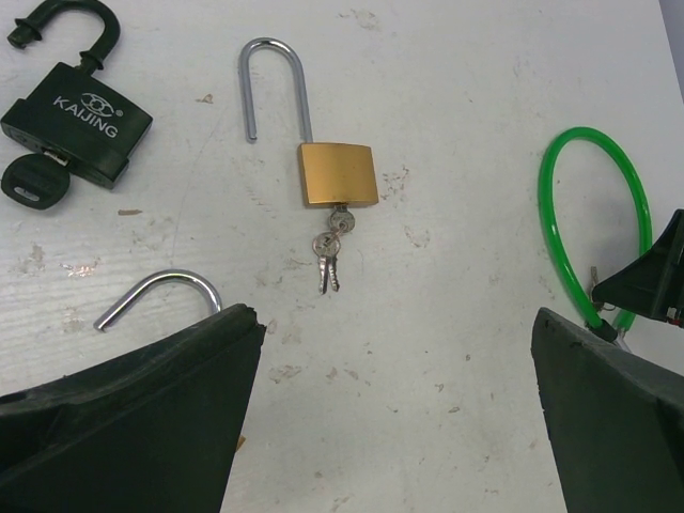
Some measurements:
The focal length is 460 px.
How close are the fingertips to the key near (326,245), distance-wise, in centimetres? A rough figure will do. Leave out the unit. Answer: 20
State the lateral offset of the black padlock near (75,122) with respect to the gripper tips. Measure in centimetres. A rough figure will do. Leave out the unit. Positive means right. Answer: -18
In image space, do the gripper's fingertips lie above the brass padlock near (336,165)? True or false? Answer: false
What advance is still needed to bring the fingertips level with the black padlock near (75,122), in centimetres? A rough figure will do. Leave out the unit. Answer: 13
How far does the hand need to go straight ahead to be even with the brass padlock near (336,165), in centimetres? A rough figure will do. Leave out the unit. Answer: 19
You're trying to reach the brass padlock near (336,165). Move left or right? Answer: left
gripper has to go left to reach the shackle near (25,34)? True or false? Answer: true
